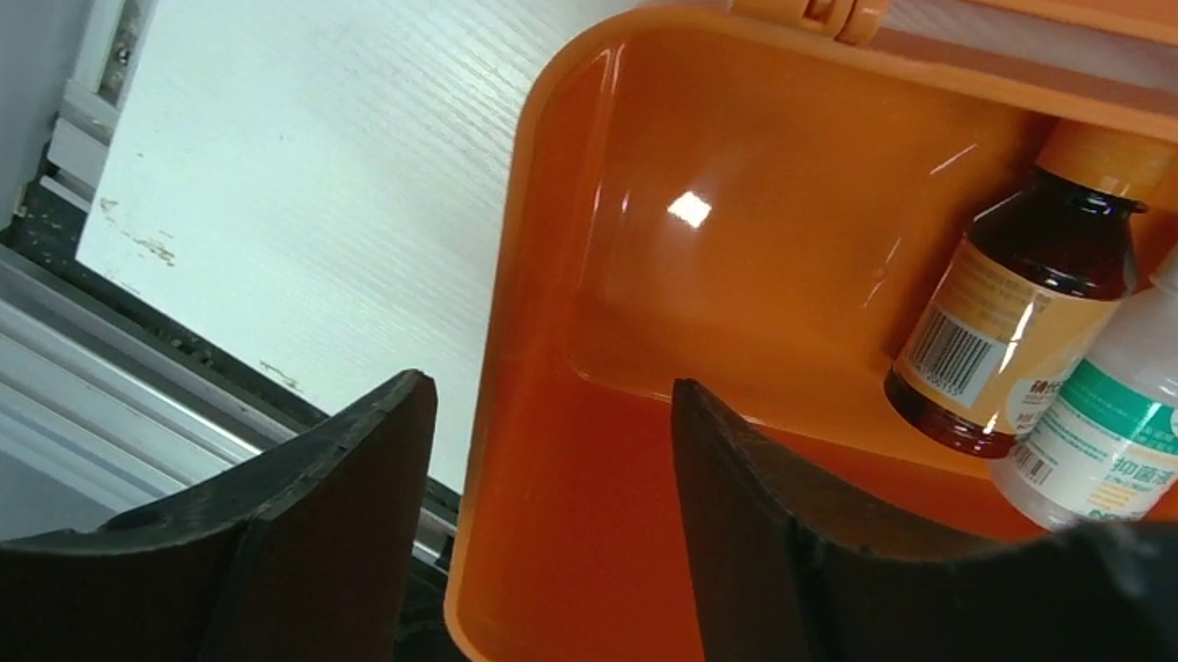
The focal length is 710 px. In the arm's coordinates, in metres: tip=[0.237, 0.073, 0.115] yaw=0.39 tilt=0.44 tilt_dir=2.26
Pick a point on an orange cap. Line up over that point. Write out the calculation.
Orange cap: pixel (1107, 160)
Going straight down, the gripper lands at: (604, 218)
Gap right in the picture ~ 0.135 m
Gap up in the picture ~ 0.035 m
Picture right, in the arm's axes = (cos(yaw), sin(yaw)) = (cos(0.39), sin(0.39)) = (0.925, 0.380)
Picture up, in the arm's axes = (-sin(yaw), cos(yaw)) = (-0.380, 0.925)
Move = gap right * picture right + gap up * picture up = 0.135 * (0.925, 0.380) + 0.035 * (-0.380, 0.925) = (0.112, 0.084) m
Target = tip + move = (0.237, 0.073) + (0.112, 0.084) = (0.349, 0.157) m
Length of the move = sqrt(0.112**2 + 0.084**2) = 0.140 m
Already lined up (within 0.02 m)? 0.140 >= 0.02, so no
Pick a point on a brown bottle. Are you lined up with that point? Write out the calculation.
Brown bottle: pixel (1040, 279)
Going straight down, the gripper lands at: (604, 218)
Gap right in the picture ~ 0.124 m
Gap up in the picture ~ 0.004 m
Picture right, in the arm's axes = (cos(yaw), sin(yaw)) = (cos(0.39), sin(0.39)) = (0.925, 0.380)
Picture up, in the arm's axes = (-sin(yaw), cos(yaw)) = (-0.380, 0.925)
Move = gap right * picture right + gap up * picture up = 0.124 * (0.925, 0.380) + 0.004 * (-0.380, 0.925) = (0.113, 0.051) m
Target = tip + move = (0.237, 0.073) + (0.113, 0.051) = (0.350, 0.124) m
Length of the move = sqrt(0.113**2 + 0.051**2) = 0.124 m
Lined up (within 0.02 m)? 0.124 >= 0.02, so no
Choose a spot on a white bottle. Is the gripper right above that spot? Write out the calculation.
White bottle: pixel (1159, 385)
Going straight down, the gripper lands at: (604, 218)
Gap right in the picture ~ 0.164 m
Gap up in the picture ~ -0.025 m
Picture right, in the arm's axes = (cos(yaw), sin(yaw)) = (cos(0.39), sin(0.39)) = (0.925, 0.380)
Picture up, in the arm's axes = (-sin(yaw), cos(yaw)) = (-0.380, 0.925)
Move = gap right * picture right + gap up * picture up = 0.164 * (0.925, 0.380) + (-0.025) * (-0.380, 0.925) = (0.161, 0.039) m
Target = tip + move = (0.237, 0.073) + (0.161, 0.039) = (0.398, 0.112) m
Length of the move = sqrt(0.161**2 + 0.039**2) = 0.166 m
Lined up (within 0.02 m)? 0.166 >= 0.02, so no
